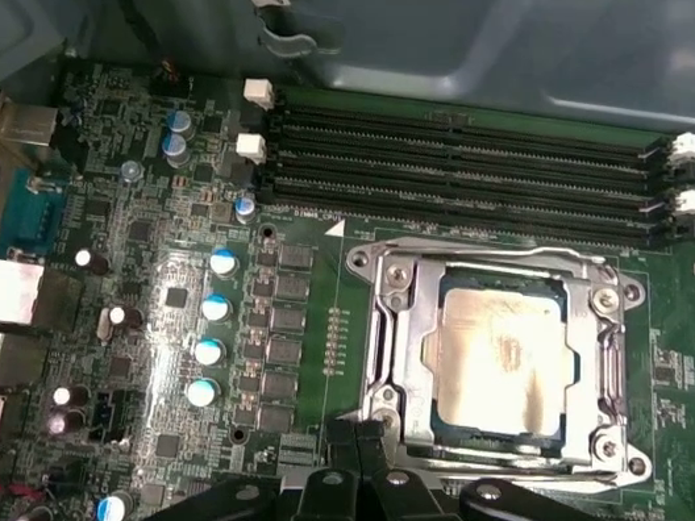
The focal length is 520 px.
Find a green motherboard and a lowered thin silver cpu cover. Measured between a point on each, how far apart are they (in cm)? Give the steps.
Green motherboard: at (159, 226), depth ≈ 17.7 cm
Lowered thin silver cpu cover: at (494, 374), depth ≈ 16.2 cm
Gap in the image plane ≈ 11.8 cm
Depth gap = 17.7 - 16.2 = 1.5 cm
Distance = √(gap in the image plane² + depth gap²) = √(11.8² + 1.5²) = 11.9 cm
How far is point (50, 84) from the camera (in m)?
0.18
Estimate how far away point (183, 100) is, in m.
0.19
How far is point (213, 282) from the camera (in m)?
0.17
